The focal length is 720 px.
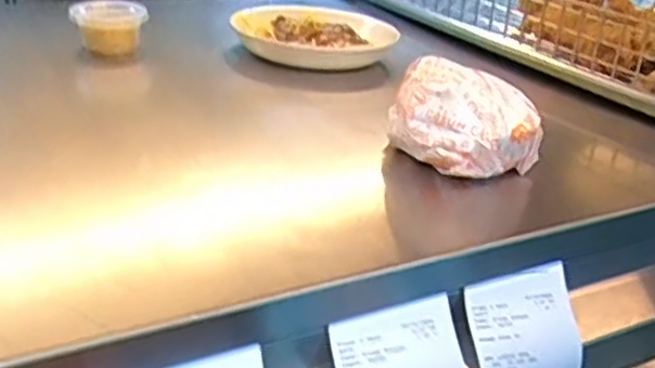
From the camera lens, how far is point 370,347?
1.284ft

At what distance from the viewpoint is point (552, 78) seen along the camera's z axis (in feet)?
2.437

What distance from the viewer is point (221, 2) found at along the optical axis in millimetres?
972

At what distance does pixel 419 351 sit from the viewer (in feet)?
1.327

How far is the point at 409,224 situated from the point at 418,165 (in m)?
0.045

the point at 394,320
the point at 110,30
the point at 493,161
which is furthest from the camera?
the point at 110,30

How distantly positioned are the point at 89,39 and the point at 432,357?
18.33 inches

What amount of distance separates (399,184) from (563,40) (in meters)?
0.327

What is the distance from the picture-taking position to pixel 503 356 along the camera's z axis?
0.424m

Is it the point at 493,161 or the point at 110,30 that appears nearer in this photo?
the point at 493,161

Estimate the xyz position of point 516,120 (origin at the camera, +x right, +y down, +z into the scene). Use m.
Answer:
(0.125, -0.042, 0.481)

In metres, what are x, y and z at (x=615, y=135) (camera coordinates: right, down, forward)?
(0.261, -0.044, 0.662)

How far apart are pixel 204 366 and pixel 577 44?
21.39 inches

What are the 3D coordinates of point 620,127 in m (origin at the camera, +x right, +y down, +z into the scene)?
(0.266, -0.052, 0.663)

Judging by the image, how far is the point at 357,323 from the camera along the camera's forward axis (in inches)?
15.44

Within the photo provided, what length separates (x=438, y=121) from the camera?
0.477 metres

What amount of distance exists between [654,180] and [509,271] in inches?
12.26

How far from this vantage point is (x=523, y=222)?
0.512m

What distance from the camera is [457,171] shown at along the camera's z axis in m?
0.486

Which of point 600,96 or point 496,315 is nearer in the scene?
point 496,315

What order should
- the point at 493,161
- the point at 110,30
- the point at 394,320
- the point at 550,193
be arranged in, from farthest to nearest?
the point at 550,193, the point at 110,30, the point at 493,161, the point at 394,320

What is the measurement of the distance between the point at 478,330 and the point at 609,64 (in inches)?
15.65

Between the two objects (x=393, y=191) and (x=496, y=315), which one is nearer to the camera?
(x=496, y=315)
